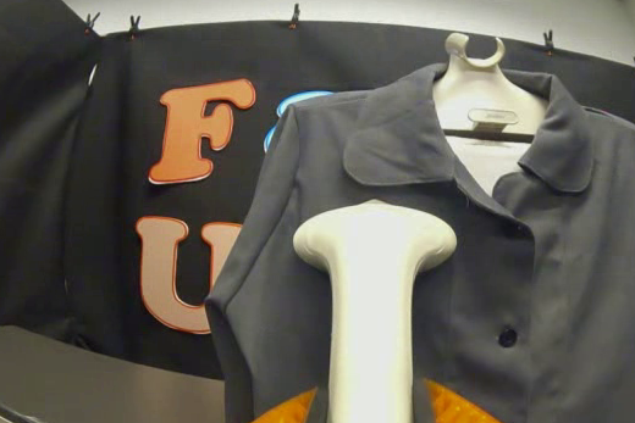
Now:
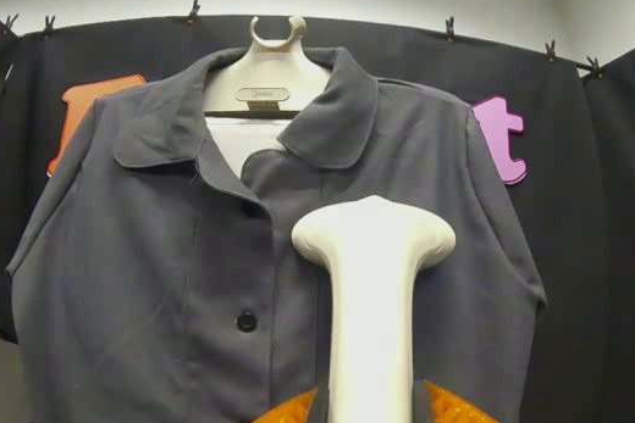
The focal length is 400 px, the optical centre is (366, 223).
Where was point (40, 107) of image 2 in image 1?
[134, 110]
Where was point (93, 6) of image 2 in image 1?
[180, 7]
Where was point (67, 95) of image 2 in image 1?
[166, 98]
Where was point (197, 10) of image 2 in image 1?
[298, 15]
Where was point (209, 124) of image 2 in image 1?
[450, 144]
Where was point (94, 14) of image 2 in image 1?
[183, 15]
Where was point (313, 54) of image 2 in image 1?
[514, 76]
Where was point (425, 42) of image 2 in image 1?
[527, 54]
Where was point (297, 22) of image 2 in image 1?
[495, 43]
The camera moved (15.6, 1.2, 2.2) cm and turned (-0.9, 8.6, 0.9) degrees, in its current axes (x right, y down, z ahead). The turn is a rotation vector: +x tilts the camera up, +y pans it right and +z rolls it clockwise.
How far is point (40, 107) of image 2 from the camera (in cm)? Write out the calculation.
In image 1: (134, 110)
Lens distortion: too large to triangulate
Depth ≈ 86.1 cm
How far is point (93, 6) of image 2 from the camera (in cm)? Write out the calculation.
In image 1: (180, 7)
Lens distortion: too large to triangulate
Depth ≈ 135.4 cm
